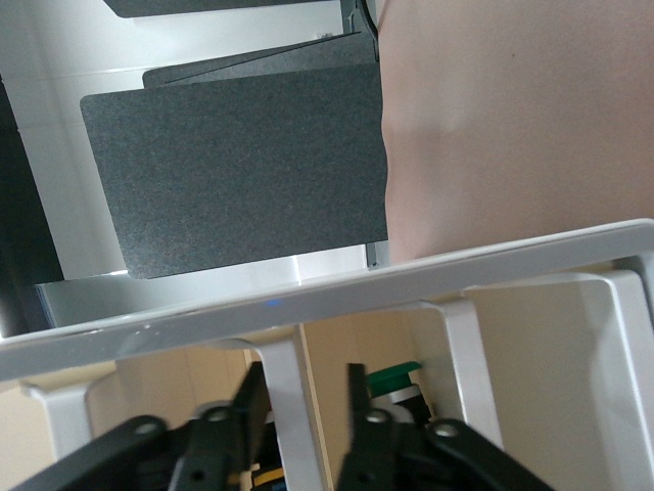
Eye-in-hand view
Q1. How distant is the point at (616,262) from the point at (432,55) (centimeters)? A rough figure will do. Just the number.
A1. 26

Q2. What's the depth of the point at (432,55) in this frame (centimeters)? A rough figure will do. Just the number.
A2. 34

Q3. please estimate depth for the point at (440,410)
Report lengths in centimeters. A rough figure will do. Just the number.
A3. 18

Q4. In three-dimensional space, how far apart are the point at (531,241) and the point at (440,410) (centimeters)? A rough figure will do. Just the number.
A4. 9

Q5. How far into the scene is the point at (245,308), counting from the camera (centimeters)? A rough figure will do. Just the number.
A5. 13

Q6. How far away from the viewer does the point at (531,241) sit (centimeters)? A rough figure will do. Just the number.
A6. 14

